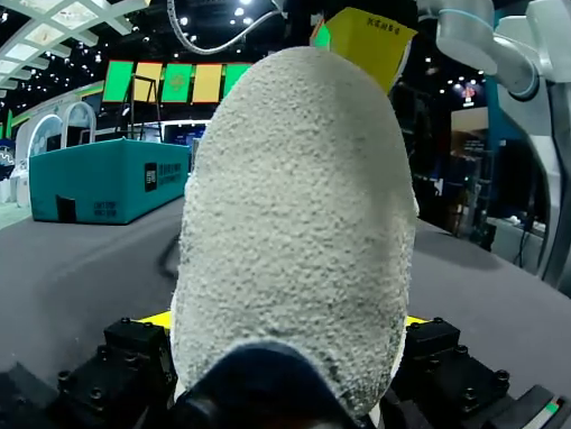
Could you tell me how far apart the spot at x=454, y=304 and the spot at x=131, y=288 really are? Around 283 mm, point to point.
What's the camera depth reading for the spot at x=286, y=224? 50 mm or so.
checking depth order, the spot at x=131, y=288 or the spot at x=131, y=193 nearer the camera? The spot at x=131, y=288 is the nearer one.
